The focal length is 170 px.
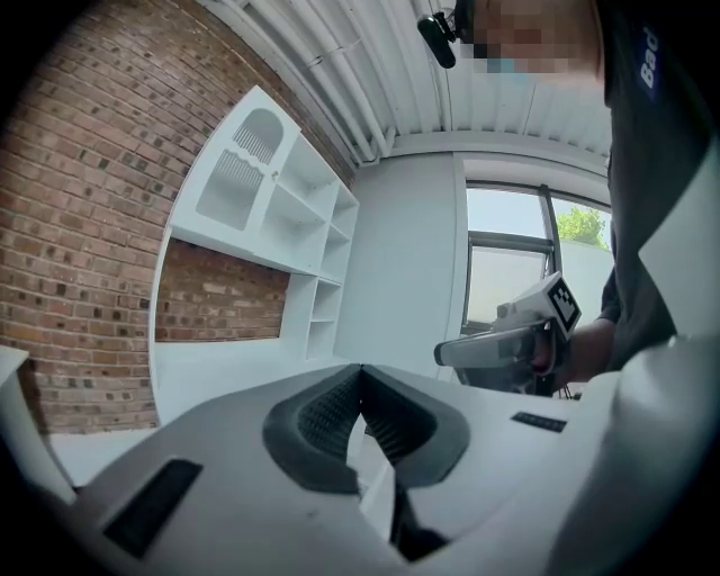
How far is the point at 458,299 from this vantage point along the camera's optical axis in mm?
1150

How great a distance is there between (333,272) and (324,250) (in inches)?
8.16

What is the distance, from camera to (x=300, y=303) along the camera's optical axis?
94.5 cm

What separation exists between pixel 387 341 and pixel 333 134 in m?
1.93

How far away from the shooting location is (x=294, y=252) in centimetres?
101.4

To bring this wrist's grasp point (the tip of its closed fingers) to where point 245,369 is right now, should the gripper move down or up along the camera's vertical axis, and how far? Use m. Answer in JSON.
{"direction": "down", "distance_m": 0.334}

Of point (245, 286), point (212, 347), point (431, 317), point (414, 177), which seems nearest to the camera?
point (212, 347)

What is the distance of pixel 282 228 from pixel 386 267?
0.84m

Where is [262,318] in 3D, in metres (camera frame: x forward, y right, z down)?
(0.955, -0.611, 0.217)

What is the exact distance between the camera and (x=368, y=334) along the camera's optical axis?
134.6 centimetres

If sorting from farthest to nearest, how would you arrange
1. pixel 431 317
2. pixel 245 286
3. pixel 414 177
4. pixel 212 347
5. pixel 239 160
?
pixel 414 177
pixel 431 317
pixel 245 286
pixel 212 347
pixel 239 160

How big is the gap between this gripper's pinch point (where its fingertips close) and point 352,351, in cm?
136.2

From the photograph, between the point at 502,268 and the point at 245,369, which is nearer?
the point at 245,369

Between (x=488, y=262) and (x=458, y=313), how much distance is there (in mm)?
693

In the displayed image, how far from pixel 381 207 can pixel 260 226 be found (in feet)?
4.06

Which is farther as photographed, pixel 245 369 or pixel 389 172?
pixel 389 172

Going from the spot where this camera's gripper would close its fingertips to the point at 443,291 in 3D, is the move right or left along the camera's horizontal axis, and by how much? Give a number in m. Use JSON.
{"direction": "right", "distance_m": 0.617}

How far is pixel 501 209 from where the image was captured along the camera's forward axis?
136.9cm

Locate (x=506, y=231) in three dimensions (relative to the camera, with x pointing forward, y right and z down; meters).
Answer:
(1.320, 1.434, -0.522)

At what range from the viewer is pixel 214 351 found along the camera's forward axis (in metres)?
0.62

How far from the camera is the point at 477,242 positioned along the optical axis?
1382mm

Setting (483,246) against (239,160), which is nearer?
(239,160)

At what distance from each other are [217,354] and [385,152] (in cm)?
195.5

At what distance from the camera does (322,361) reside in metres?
0.97

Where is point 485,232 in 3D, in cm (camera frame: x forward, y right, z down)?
(133.1, 115.8, -48.4)

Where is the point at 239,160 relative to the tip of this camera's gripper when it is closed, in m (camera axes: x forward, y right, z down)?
(0.325, -0.433, -0.487)

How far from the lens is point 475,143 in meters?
1.13
